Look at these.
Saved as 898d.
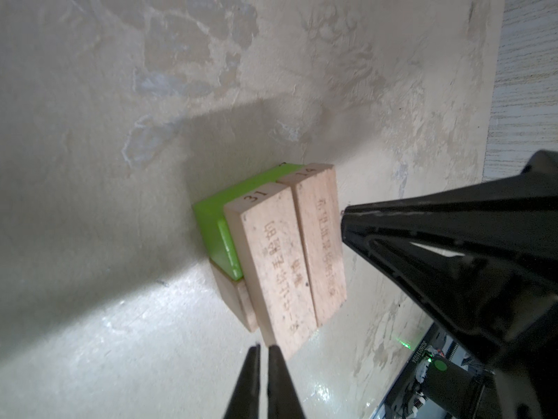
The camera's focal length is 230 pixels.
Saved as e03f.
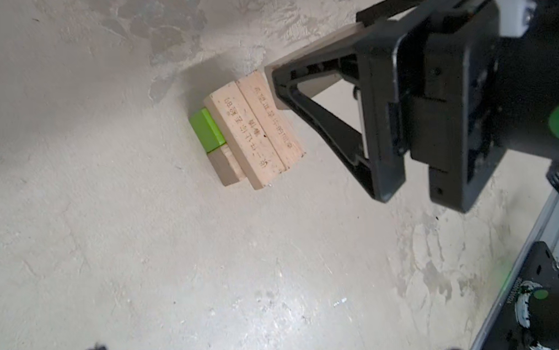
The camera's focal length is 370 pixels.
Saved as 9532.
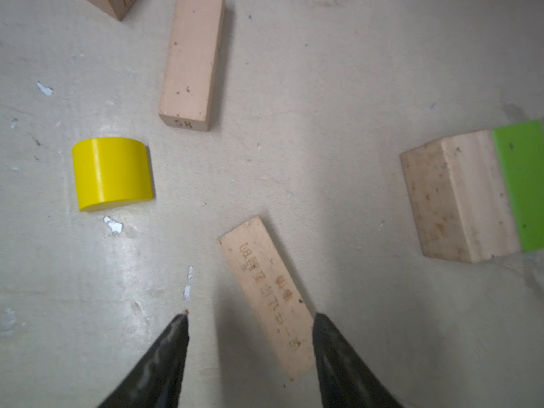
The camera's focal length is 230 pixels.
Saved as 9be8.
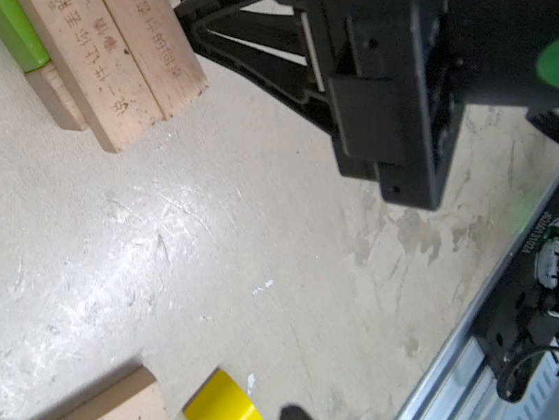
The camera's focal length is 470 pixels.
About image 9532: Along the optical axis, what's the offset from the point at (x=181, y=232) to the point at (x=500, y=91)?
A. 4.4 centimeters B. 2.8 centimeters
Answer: A. 4.4 centimeters
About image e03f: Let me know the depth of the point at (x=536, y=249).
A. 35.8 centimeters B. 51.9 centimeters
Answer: B. 51.9 centimeters
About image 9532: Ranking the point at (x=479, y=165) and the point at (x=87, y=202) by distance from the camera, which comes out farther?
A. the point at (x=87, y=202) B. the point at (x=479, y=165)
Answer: B. the point at (x=479, y=165)
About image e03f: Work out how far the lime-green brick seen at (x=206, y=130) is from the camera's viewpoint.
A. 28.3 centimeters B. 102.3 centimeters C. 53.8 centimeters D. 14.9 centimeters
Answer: A. 28.3 centimeters
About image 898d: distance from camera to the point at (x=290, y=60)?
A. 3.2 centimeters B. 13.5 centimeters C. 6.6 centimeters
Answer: B. 13.5 centimeters
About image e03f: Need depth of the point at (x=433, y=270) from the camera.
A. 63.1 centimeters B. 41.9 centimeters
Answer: B. 41.9 centimeters
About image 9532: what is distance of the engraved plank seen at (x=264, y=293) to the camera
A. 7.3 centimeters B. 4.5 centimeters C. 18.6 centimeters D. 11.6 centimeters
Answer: D. 11.6 centimeters
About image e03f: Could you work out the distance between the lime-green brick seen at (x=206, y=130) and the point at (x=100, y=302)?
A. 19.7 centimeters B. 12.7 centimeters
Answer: B. 12.7 centimeters
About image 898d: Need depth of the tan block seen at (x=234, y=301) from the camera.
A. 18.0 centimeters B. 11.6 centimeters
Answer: B. 11.6 centimeters
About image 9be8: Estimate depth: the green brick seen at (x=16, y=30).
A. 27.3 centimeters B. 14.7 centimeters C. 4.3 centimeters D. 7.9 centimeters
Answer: B. 14.7 centimeters
